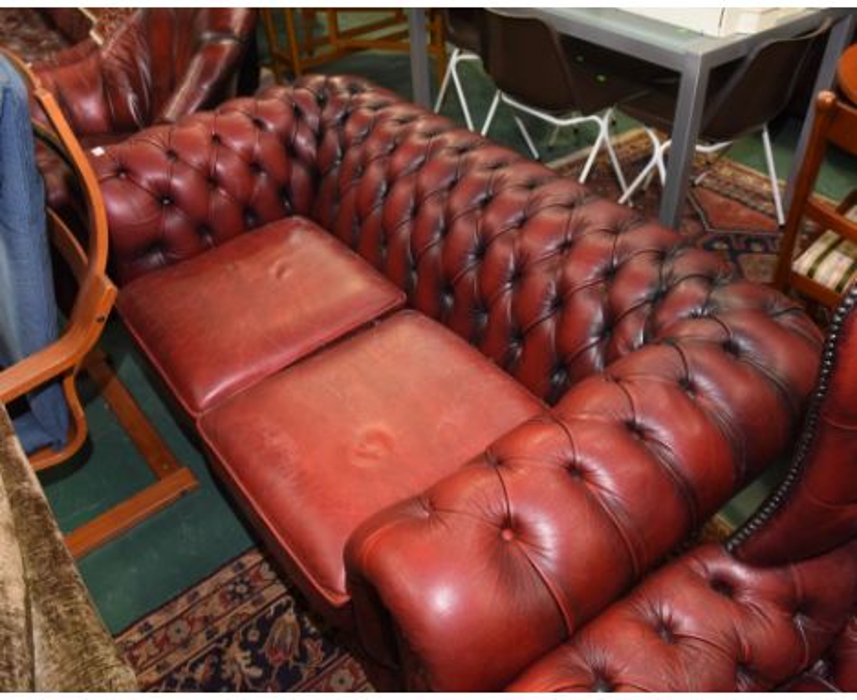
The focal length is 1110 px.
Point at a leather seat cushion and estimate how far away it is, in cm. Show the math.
Position in the image: (357, 440)
Edges: (248, 510), (486, 360)
Span in the image = sqrt((486 - 248)^2 + (510 - 360)^2) = 281 px
Actual span: about 48.2 cm
Distance from the camera = focal length * actual span / span in the image = 1110 * 48.2 / 281 = 190.4 cm
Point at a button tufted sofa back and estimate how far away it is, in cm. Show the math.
Position in the image: (431, 224)
Edges: (112, 147), (815, 334)
Span in the image = sqrt((815 - 112)^2 + (334 - 147)^2) = 727 px
Actual span: about 140.3 cm
Distance from the camera = focal length * actual span / span in the image = 1110 * 140.3 / 727 = 214.2 cm
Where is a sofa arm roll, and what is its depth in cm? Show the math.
Position in the image: (574, 504)
Edges: (368, 655), (812, 336)
Span in the image = sqrt((812 - 368)^2 + (655 - 336)^2) = 547 px
Actual span: about 76.3 cm
Distance from the camera = focal length * actual span / span in the image = 1110 * 76.3 / 547 = 154.8 cm
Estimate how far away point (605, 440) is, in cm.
157.6
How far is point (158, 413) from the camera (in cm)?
253.1
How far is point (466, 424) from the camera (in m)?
1.895
